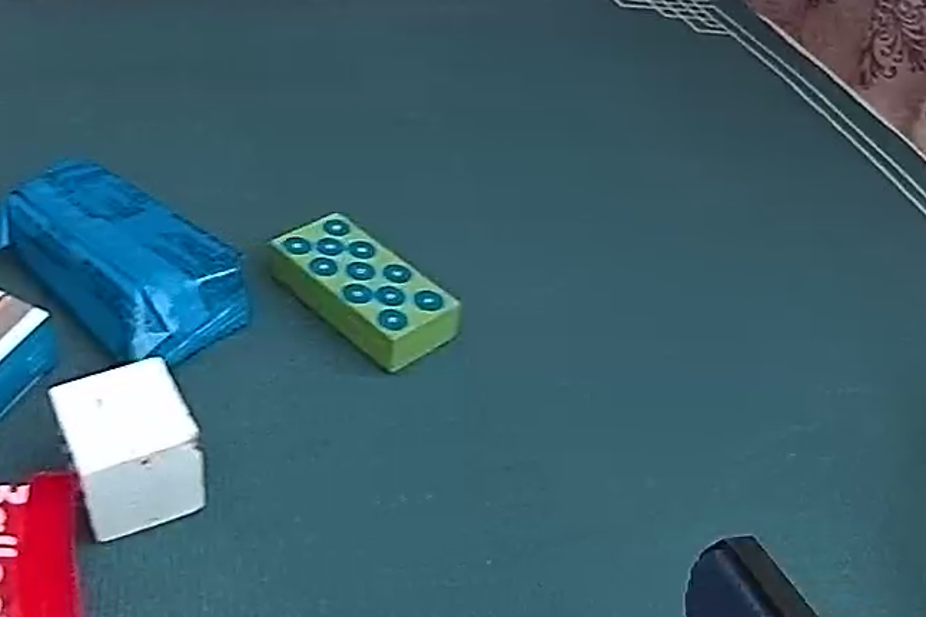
After mirroring the image horizontally, which of the two has the smaller x coordinate, the white cube at x=130, y=437 or the green studded block at x=329, y=262?
The green studded block
Put a dot at the midpoint of the green studded block at x=329, y=262 and the red packet at x=5, y=540: is the green studded block at x=329, y=262 to the dot's left or right?
Right
Applying a synthetic depth-of-field filter focused right near the lens, which would lose more detail, the green studded block at x=329, y=262 or the red packet at x=5, y=540?
The green studded block
Suppose a toy car drives from the blue pack at x=139, y=275 straight to the photo's right side. Does it have to cross the middle of the photo?
Yes
Compared with the red packet at x=5, y=540, does the green studded block at x=329, y=262 have more room between it and the photo's top edge?
No
